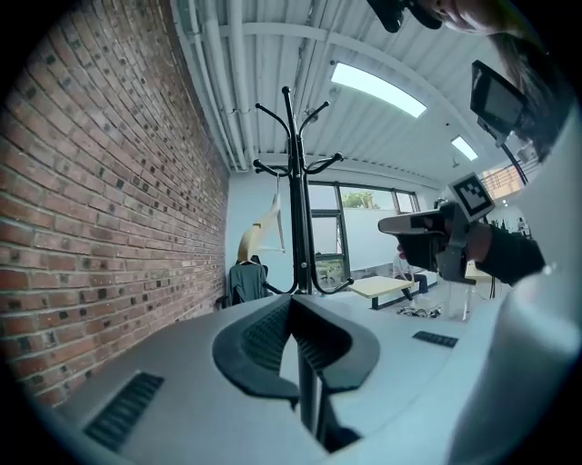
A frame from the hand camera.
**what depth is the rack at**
1.3 feet

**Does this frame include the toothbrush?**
no

